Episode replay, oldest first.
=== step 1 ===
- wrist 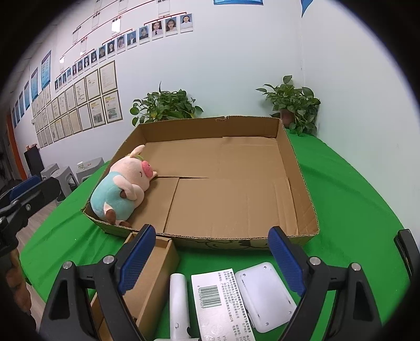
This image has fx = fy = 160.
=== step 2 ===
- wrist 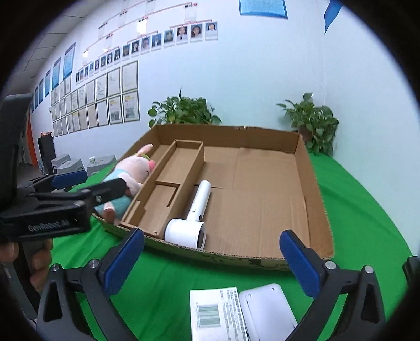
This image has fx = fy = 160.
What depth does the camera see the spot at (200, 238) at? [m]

0.238 m

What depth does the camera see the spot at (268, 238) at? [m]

0.259 m

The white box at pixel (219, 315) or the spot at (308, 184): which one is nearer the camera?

The white box at pixel (219, 315)

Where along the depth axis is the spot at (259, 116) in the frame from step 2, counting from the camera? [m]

1.097 m

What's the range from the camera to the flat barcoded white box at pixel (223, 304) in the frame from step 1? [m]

0.153 m

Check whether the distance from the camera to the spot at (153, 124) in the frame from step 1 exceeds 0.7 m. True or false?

False

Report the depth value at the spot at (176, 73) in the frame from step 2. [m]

1.087 m

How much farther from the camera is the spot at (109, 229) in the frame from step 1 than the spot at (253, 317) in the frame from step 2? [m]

0.136 m

